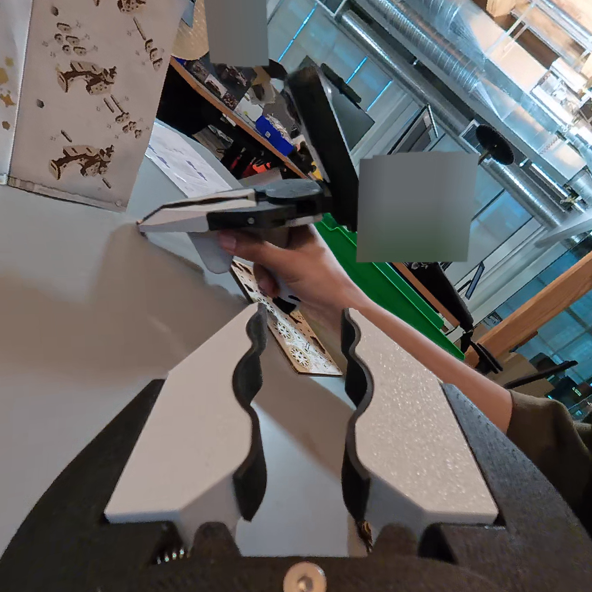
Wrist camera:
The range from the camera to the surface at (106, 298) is 227 millimeters.
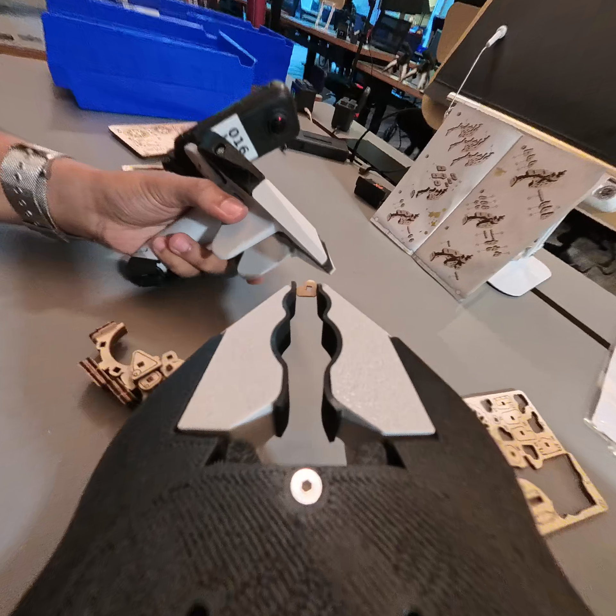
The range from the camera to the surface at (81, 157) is 322 millimeters.
